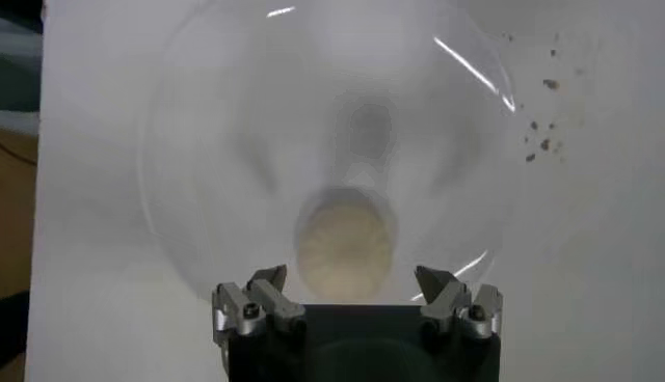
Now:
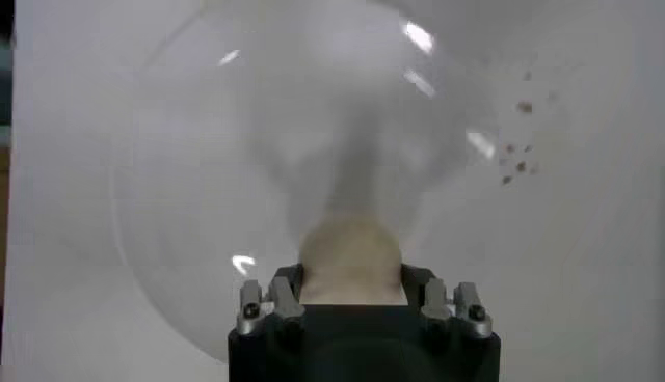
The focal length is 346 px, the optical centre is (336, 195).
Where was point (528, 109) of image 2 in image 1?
[553, 86]
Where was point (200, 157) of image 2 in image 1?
[224, 129]
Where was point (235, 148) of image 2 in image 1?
[259, 122]
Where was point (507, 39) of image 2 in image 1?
[532, 16]
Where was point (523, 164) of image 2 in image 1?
[547, 142]
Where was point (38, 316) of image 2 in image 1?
[65, 284]
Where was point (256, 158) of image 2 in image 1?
[279, 131]
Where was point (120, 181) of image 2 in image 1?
[145, 151]
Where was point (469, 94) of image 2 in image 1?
[493, 71]
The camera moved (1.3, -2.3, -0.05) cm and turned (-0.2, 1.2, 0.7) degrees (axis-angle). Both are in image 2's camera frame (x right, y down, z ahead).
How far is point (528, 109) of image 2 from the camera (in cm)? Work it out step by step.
Same point in image 1: (553, 86)
Lens distortion: small
Corrected for the turn = (553, 86) rotated by (0.2, -1.2, -0.7) degrees = (542, 83)
Disparity in y = 83 - 109 = -26 px
Pixels from centre = 83 - 195 = -112 px
Depth = (focal length * move down - pixels from centre * move ahead) / disparity = (346 * (-2.3) - (-112) * (-0.05)) / (-26) = (-795.8 - 5.6) / (-26) = -801.4 / (-26) = 30.8 cm
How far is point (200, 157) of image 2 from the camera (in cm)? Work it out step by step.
Same point in image 1: (224, 129)
Lens distortion: small
Corrected for the turn = (224, 129) rotated by (0.2, -1.2, -0.7) degrees = (215, 129)
Disparity in y = 129 - 157 = -28 px
Pixels from centre = 129 - 195 = -66 px
Depth = (focal length * move down - pixels from centre * move ahead) / disparity = (346 * (-2.3) - (-66) * (-0.05)) / (-28) = (-795.8 - 3.3) / (-28) = -799.1 / (-28) = 28.5 cm
